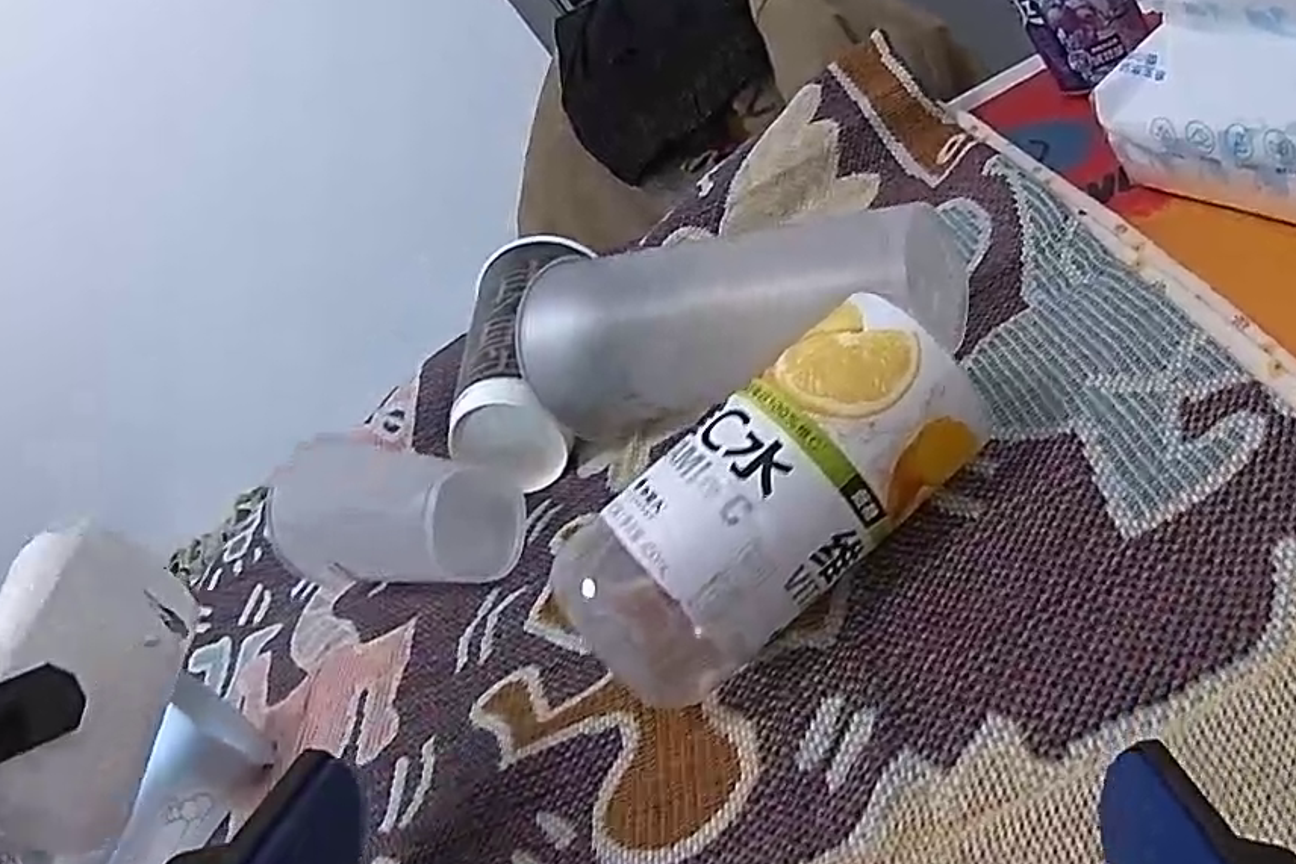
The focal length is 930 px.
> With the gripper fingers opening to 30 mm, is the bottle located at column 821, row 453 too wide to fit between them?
Yes.
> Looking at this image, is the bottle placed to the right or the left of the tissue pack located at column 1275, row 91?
Left.
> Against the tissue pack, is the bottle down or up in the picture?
Down.
